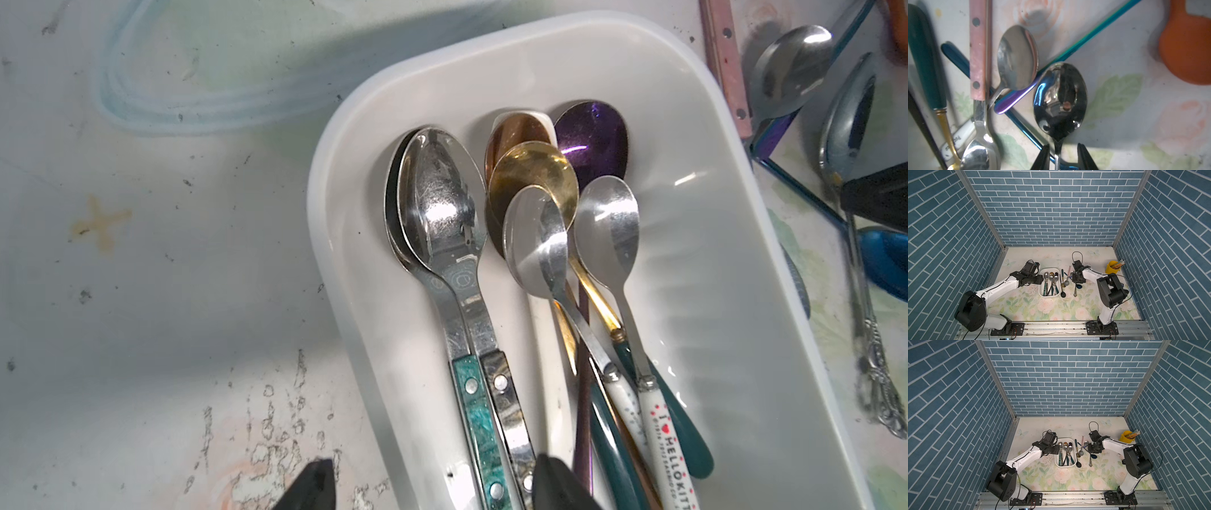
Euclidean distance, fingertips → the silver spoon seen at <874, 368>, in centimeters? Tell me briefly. The silver spoon seen at <874, 368> is 29.7 cm away.
